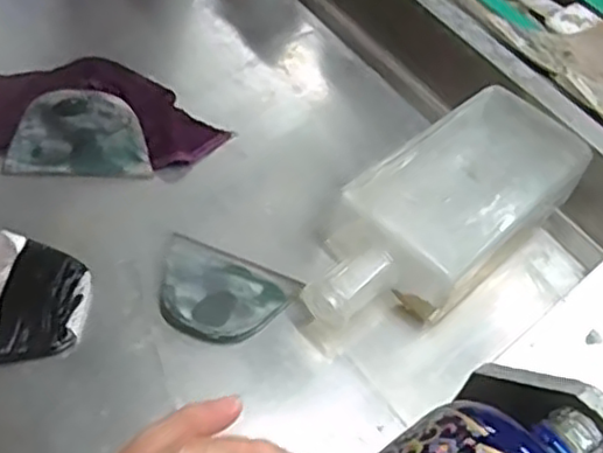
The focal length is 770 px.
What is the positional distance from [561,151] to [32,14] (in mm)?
416

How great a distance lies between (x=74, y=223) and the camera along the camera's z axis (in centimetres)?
47.4

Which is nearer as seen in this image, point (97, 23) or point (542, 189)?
point (542, 189)

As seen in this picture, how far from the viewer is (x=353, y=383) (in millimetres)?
460

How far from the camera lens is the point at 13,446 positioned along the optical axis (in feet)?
1.280

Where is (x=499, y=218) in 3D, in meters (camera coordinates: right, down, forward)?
(0.121, -0.005, 0.467)

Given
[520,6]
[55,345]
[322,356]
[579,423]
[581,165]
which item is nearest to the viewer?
[579,423]

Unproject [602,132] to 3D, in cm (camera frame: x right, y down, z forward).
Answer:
(21.8, -6.8, 55.2)

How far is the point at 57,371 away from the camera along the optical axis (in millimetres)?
410

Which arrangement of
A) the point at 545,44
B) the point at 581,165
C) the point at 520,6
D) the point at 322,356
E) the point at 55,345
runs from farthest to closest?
1. the point at 520,6
2. the point at 545,44
3. the point at 581,165
4. the point at 322,356
5. the point at 55,345

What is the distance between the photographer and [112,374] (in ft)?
1.357

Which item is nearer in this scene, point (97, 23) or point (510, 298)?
point (510, 298)

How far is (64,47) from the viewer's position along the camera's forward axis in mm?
599

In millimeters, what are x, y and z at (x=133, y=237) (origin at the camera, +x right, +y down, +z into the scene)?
(-103, 7, 474)

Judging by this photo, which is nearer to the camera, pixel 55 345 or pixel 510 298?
pixel 55 345

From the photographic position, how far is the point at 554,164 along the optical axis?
0.508 metres

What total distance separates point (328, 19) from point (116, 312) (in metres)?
0.373

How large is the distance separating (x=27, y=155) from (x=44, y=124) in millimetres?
23

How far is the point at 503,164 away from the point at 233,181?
7.04 inches

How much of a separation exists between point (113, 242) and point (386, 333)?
0.176 meters

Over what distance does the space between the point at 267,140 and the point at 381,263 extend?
15.1 cm

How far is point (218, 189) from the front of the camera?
51.5cm

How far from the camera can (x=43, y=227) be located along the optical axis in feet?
1.542
